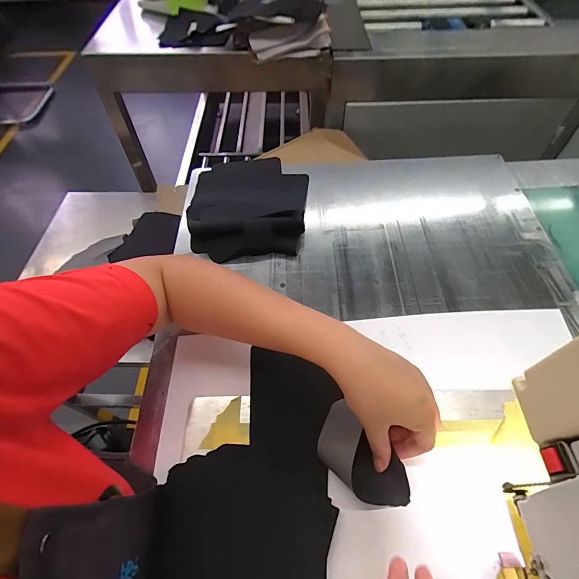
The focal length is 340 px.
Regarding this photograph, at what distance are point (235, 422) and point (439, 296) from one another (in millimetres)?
279

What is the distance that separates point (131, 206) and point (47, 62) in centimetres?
114.0

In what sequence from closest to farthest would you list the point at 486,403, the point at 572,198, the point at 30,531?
the point at 30,531
the point at 486,403
the point at 572,198

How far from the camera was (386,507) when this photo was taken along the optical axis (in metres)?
0.305

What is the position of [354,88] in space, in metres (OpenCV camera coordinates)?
(0.159, -0.492, 0.843)

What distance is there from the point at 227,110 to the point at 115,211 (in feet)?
3.034

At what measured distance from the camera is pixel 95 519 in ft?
0.738

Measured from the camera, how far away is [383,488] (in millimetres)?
312

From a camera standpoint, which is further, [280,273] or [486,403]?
[280,273]

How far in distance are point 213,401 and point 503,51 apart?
3.124 ft

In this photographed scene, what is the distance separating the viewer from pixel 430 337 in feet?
1.280

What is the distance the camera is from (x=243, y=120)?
1655 mm

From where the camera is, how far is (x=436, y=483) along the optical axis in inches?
12.34

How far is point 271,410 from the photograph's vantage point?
0.352m

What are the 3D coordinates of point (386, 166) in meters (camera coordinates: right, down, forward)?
(0.158, -0.198, 0.556)

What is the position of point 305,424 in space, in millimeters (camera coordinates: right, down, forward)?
(15, 133, 337)

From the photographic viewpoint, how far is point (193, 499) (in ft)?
1.024

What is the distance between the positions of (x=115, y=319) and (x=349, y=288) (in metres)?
0.266

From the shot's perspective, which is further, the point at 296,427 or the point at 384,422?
the point at 296,427

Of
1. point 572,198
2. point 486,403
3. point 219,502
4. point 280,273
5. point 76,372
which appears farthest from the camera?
point 572,198

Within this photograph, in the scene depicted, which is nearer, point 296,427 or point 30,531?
point 30,531

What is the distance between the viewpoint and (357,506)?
30.6 cm

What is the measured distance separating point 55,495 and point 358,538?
23.8cm
